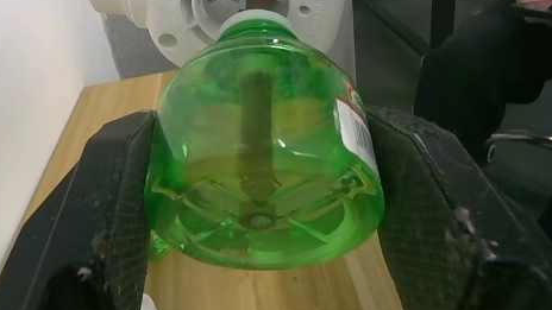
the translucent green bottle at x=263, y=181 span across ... 39mm
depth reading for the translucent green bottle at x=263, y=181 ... 77mm
